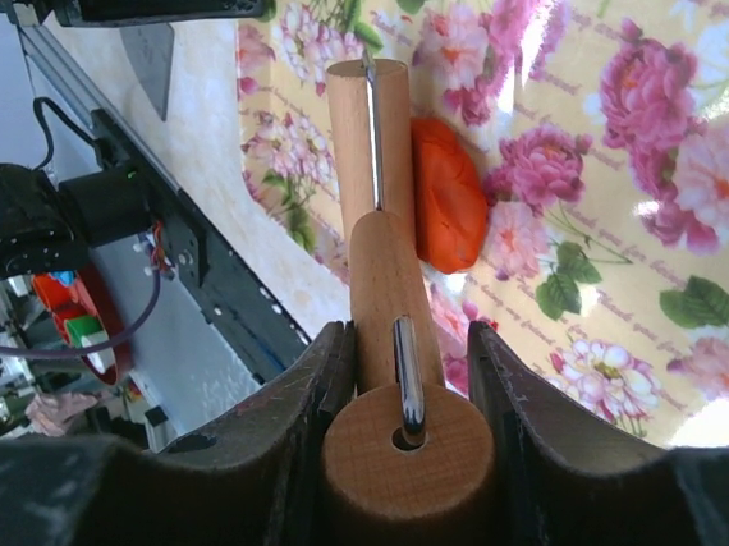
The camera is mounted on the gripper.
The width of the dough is three centimetres.
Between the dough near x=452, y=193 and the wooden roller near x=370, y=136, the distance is four centimetres.
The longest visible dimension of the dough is six centimetres.
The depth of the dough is twenty-two centimetres.
